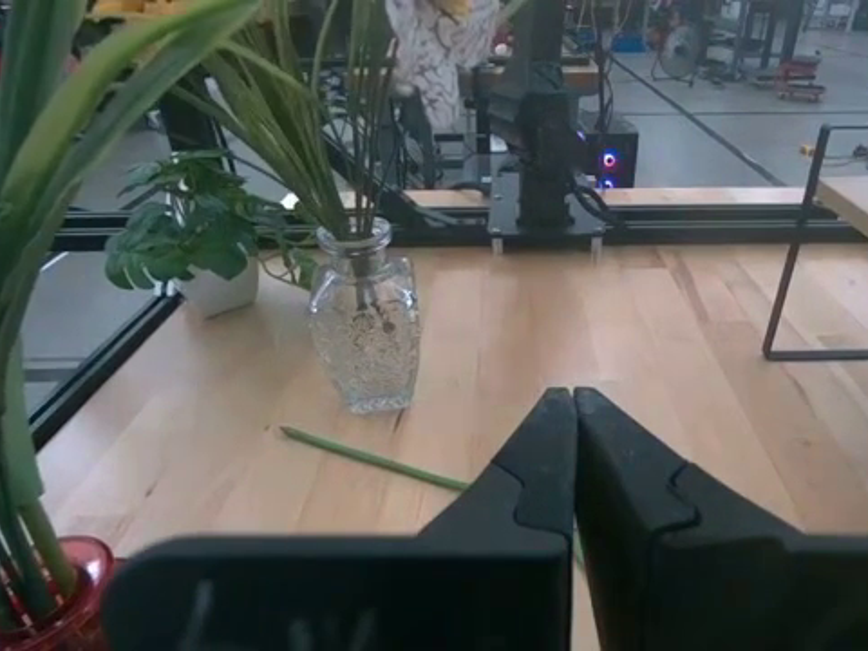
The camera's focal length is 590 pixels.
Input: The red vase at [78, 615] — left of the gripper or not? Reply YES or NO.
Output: YES.
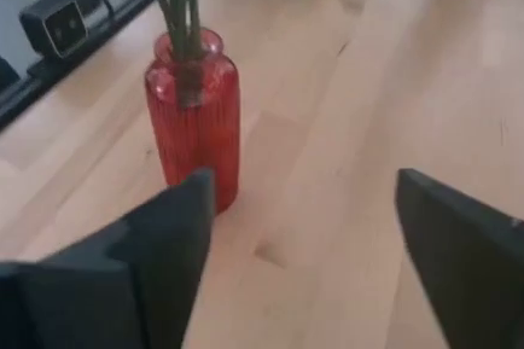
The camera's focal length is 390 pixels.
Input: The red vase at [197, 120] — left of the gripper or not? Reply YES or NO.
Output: YES.
